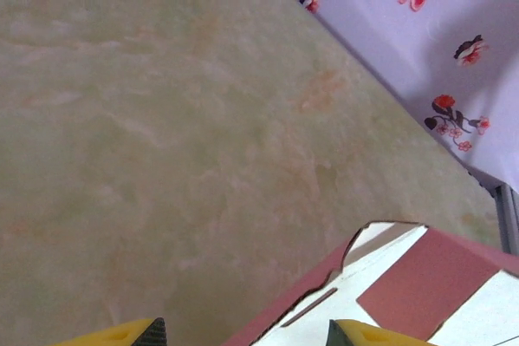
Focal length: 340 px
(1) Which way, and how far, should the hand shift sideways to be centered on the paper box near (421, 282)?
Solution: Right: 5.9 cm.
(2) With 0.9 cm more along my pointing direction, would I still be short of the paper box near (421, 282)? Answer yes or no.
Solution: Yes.
